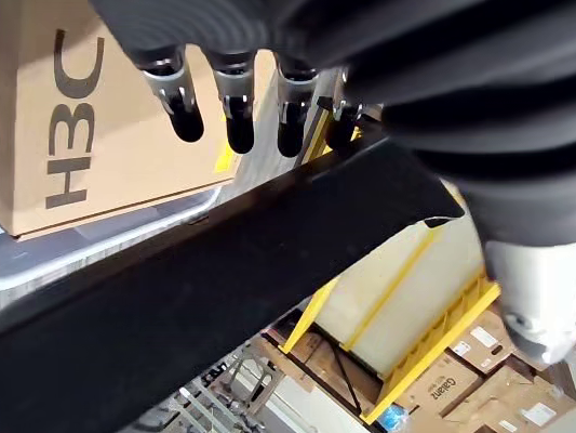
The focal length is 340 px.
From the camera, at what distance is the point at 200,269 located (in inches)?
5.33

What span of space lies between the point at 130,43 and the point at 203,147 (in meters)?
0.343

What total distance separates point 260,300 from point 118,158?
0.267 metres

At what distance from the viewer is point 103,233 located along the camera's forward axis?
463 mm

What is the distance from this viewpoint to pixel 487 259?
131 mm

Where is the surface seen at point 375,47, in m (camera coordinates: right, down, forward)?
(0.016, -0.031, 0.064)

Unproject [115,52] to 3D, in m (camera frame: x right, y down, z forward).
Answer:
(-0.136, -0.129, 0.269)

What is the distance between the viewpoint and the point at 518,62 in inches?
2.57

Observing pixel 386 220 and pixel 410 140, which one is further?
pixel 386 220

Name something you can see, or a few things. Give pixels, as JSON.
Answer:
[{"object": "brown cardboard carton", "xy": [50, 100]}]

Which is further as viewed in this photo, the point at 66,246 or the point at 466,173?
the point at 66,246

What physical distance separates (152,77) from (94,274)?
3.03 inches

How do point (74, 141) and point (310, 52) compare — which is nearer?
point (310, 52)

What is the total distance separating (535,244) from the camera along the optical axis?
0.103 meters

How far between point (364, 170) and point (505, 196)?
0.090 metres

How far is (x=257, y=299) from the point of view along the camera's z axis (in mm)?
138

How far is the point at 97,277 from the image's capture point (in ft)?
0.415

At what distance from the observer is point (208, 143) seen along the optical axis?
1.431 ft
